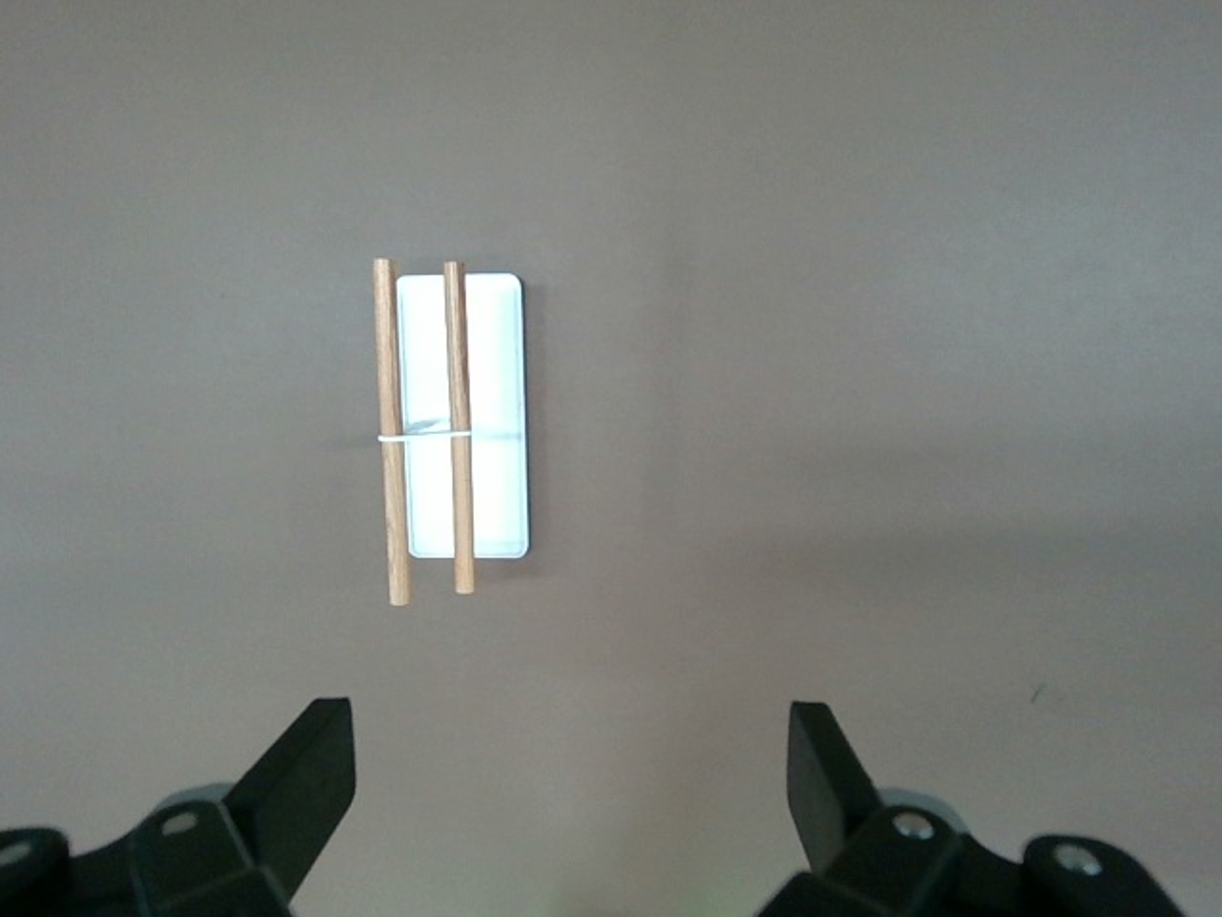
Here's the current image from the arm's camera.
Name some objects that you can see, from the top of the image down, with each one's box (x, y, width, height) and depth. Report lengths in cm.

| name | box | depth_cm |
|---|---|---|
| wooden chopstick | [372, 258, 39, 348] | 53.7 |
| wooden chopstick | [445, 262, 30, 332] | 52.9 |
| white rectangular tray | [397, 273, 132, 285] | 61.2 |

